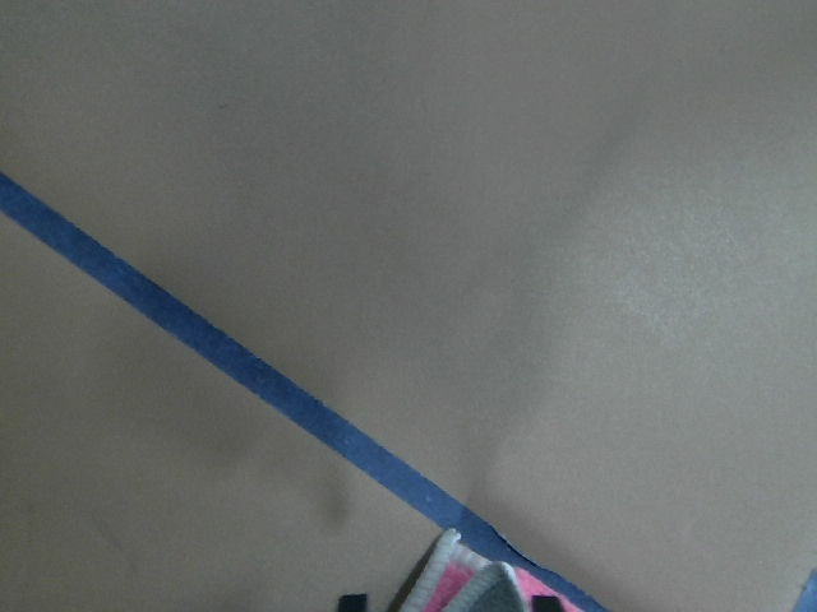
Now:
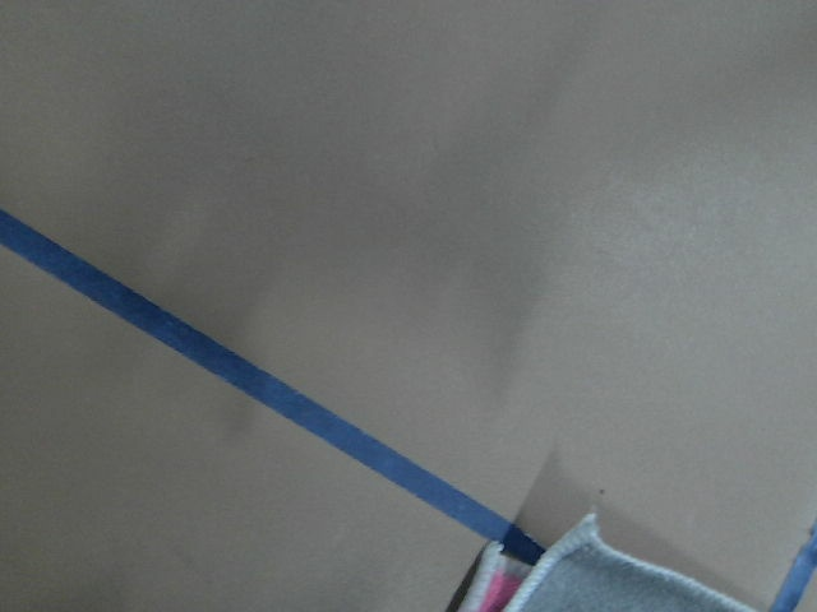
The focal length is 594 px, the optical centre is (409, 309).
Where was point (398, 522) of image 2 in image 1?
[345, 499]
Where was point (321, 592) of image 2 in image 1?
[252, 572]
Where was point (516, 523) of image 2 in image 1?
[475, 510]
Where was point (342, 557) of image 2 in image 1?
[279, 535]
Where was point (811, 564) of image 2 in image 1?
out of view
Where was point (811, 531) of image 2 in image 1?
out of view
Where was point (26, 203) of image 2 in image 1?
out of view
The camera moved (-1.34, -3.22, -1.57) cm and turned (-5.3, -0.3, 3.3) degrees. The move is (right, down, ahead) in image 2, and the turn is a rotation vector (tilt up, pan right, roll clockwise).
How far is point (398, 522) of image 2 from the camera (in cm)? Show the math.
In image 1: (345, 499)
Lens distortion: small
Corrected for the turn = (345, 499) rotated by (5.3, 0.3, -3.3) degrees = (359, 443)
Disparity in y = 443 − 522 = -79 px
Pixels from centre = 443 − 309 = 134 px
Depth = (focal length × move down − pixels from centre × move ahead) ÷ disparity = (594 × (-3.22) − 134 × (-1.57)) ÷ (-79) = (-1912.68 − (-210.38)) ÷ (-79) = -1702.3 ÷ (-79) = 21.5 cm
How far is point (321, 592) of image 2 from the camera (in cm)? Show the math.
In image 1: (252, 572)
Lens distortion: small
Corrected for the turn = (252, 572) rotated by (5.3, 0.3, -3.3) degrees = (274, 516)
Disparity in y = 516 − 592 = -76 px
Pixels from centre = 516 − 309 = 207 px
Depth = (focal length × move down − pixels from centre × move ahead) ÷ disparity = (594 × (-3.22) − 207 × (-1.57)) ÷ (-76) = (-1912.68 − (-324.99)) ÷ (-76) = -1587.69 ÷ (-76) = 20.9 cm
